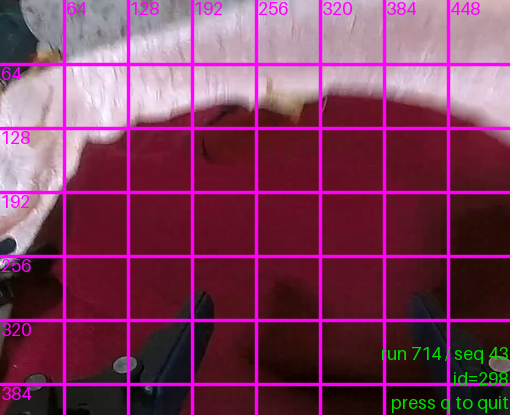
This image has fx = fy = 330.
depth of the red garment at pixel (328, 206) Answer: Roughly 16.9 centimeters.
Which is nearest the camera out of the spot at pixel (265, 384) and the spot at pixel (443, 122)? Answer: The spot at pixel (265, 384) is closer.
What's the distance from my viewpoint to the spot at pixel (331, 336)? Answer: I'd say 13.1 centimeters.
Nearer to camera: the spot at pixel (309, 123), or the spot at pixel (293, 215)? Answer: The spot at pixel (293, 215) is closest.
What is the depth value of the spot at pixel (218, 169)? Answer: Looks like 21.9 centimeters.
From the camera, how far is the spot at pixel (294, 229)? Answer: About 16.7 centimeters.
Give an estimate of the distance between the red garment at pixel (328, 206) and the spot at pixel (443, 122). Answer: Best guess: 9.8 centimeters.
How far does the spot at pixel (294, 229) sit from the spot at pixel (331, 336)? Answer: My estimate is 5.8 centimeters.
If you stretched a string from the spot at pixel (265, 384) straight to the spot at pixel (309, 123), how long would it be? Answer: Around 17.6 centimeters, point to point.
